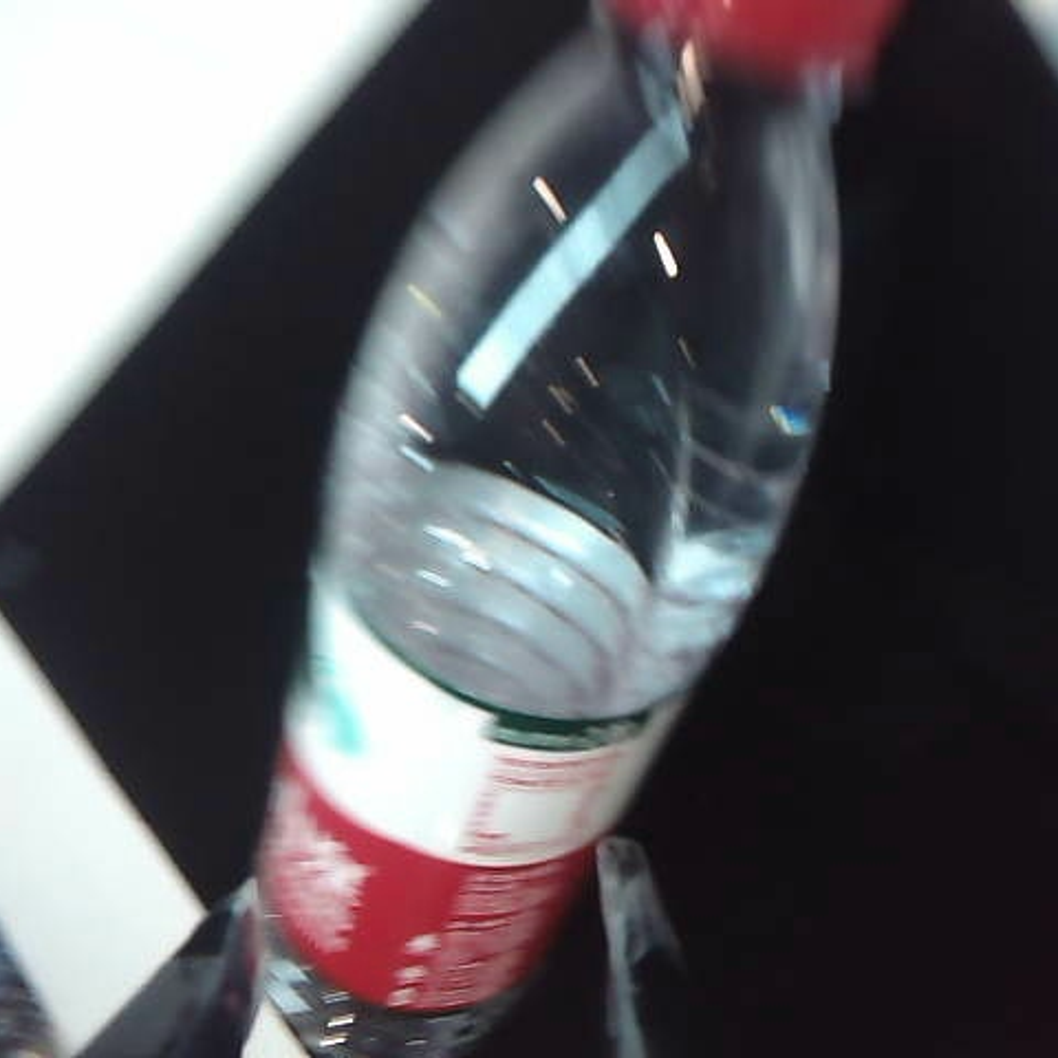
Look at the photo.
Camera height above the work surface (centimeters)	15
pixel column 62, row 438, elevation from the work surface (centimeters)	0
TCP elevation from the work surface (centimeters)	10
